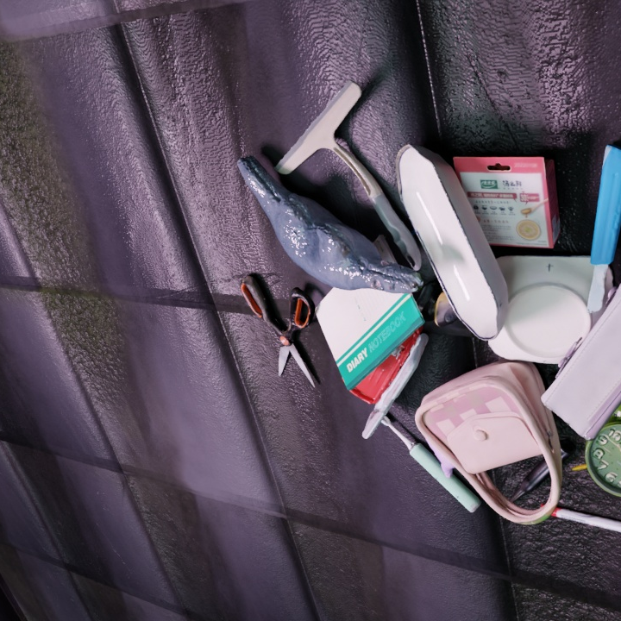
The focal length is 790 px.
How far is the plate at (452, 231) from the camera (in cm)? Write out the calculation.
Opposite edges: (406, 145), (496, 337)
Actual size parallel to the image plane ≈ 26.8 cm
Apparent size = √((496 − 406)² + (337 − 145)²) = 212 px
Depth = focal length × actual size / apparent size = 790 × 26.8 / 212 = 99.9 cm
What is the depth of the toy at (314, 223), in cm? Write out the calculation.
Opposite edges: (238, 163), (418, 290)
Actual size parallel to the image plane ≈ 31.4 cm
Apparent size = √((418 − 238)² + (290 − 163)²) = 220 px
Depth = focal length × actual size / apparent size = 790 × 31.4 / 220 = 112.8 cm
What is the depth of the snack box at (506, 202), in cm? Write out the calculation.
Opposite edges: (454, 169), (554, 169)
Actual size parallel to the image plane ≈ 12.2 cm
Apparent size = 554 − 454 = 100 px
Depth = focal length × actual size / apparent size = 790 × 12.2 / 100 = 96.4 cm
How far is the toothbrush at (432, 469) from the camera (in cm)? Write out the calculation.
Opposite edges: (382, 417), (477, 508)
Actual size parallel to the image plane ≈ 21.8 cm
Apparent size = √((477 − 382)² + (508 − 417)²) = 132 px
Depth = focal length × actual size / apparent size = 790 × 21.8 / 132 = 130.5 cm
